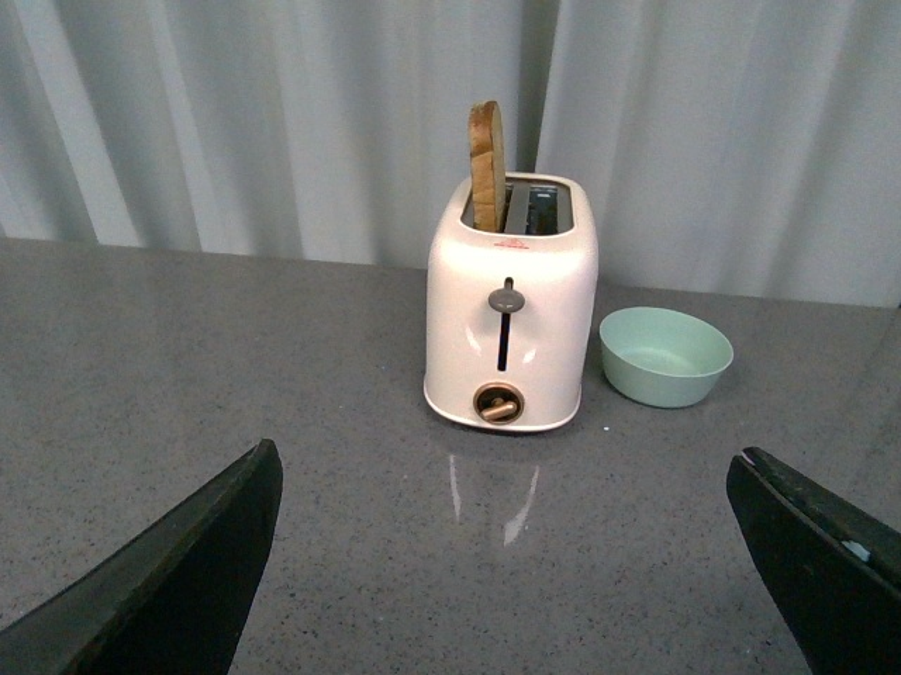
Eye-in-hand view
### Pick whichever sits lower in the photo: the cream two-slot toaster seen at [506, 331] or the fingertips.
The fingertips are lower in the photo.

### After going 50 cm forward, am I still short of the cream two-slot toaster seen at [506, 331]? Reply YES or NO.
NO

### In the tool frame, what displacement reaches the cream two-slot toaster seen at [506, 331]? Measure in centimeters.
It's 3.1 cm right, 11.9 cm down and 26.9 cm forward in the gripper's frame.

